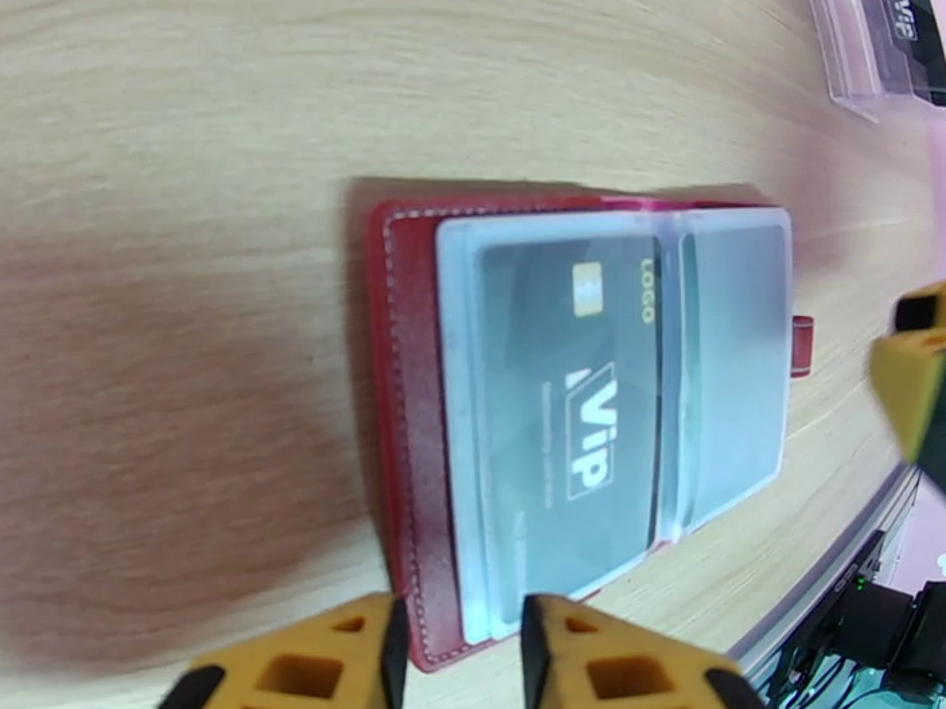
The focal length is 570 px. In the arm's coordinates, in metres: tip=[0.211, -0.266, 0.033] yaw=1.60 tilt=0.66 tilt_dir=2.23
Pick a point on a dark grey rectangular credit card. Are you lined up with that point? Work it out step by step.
Dark grey rectangular credit card: pixel (569, 413)
Going straight down, the gripper lands at: (413, 571)
Error right in the picture ≈ 0.034 m
Error up in the picture ≈ 0.030 m
Picture right, in the arm's axes = (cos(yaw), sin(yaw)) = (cos(1.60), sin(1.60)) = (-0.029, 1.000)
Picture up, in the arm's axes = (-sin(yaw), cos(yaw)) = (-1.000, -0.029)
Move = error right × picture right + error up × picture up = 0.034 × (-0.029, 1.000) + 0.030 × (-1.000, -0.029) = (-0.031, 0.033) m
Goal = tip + move = (0.211, -0.266) + (-0.031, 0.033) = (0.180, -0.233) m
Distance to move = √((-0.031)² + 0.033²) = 0.045 m
Lined up (within 0.02 m)? 0.045 ≥ 0.02, so no
